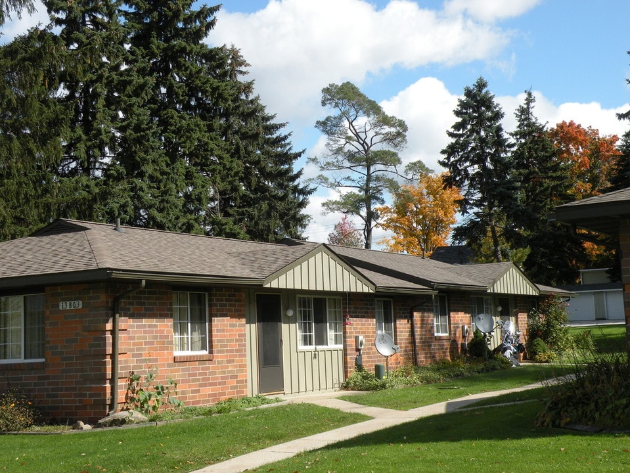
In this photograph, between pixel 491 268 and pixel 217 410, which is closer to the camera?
pixel 217 410

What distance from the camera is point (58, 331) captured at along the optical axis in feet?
48.0

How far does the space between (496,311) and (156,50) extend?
20.0m

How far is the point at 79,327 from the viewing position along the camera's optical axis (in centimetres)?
1430

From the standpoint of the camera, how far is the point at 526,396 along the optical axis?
46.8ft

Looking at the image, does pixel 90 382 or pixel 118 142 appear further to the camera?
pixel 118 142

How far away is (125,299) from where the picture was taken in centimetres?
1430

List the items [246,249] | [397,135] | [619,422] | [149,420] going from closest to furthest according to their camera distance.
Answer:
[619,422]
[149,420]
[246,249]
[397,135]

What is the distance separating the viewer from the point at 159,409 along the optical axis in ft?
47.1

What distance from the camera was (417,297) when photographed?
22484mm

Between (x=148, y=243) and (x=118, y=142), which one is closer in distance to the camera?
(x=148, y=243)

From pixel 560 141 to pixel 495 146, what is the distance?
14.7 meters

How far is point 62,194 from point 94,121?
4.49 m

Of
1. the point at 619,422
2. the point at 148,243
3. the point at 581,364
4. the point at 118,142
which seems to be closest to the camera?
the point at 619,422

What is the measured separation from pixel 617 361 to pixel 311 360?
9804 mm

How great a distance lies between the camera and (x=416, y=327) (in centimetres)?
2239

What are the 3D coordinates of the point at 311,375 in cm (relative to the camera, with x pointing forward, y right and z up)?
(1845, -8, -353)

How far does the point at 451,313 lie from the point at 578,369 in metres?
14.4

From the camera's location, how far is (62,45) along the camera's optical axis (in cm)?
2791

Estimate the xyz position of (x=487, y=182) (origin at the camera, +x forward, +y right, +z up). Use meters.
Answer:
(43.09, 10.22, 3.18)

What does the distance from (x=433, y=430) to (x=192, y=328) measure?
22.9 feet

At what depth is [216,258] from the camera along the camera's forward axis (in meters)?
17.7

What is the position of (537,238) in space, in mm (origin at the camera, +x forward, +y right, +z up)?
(45375, 13928, -103)
